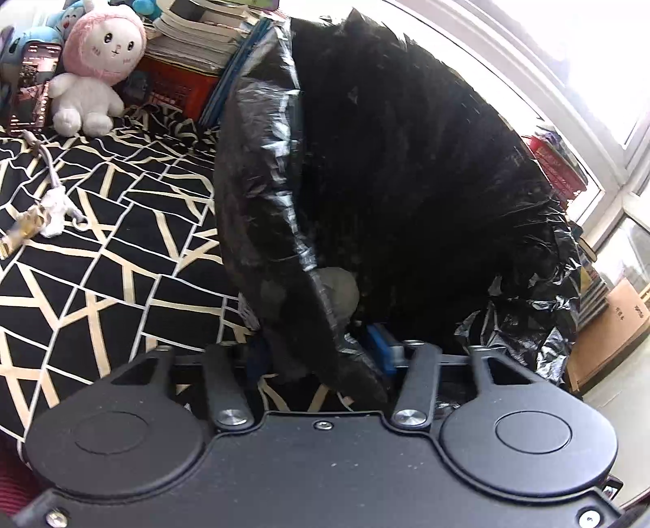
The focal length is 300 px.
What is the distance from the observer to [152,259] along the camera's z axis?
279mm

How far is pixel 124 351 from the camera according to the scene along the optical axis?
0.646 ft

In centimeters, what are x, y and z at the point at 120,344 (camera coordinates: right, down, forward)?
(-16.4, 7.2, 19.9)

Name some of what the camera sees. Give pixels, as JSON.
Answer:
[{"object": "black plastic trash bag", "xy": [386, 163]}]

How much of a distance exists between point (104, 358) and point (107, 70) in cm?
45.1

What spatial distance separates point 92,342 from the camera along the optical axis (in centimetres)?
18.4

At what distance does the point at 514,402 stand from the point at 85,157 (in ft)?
1.626

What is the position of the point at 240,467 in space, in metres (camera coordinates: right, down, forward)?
(-0.015, 0.039, 0.045)

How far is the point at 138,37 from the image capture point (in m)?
0.345

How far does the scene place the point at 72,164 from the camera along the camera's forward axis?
0.295 metres

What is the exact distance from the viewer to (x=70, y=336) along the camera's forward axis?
17.4 cm

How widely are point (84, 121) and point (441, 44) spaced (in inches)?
30.48

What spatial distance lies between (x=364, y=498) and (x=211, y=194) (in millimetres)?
433

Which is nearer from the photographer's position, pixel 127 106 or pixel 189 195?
pixel 189 195

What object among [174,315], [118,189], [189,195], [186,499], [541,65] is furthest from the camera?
[541,65]

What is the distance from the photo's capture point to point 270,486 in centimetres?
4.1

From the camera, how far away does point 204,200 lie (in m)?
0.395

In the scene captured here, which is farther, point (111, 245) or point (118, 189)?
point (118, 189)
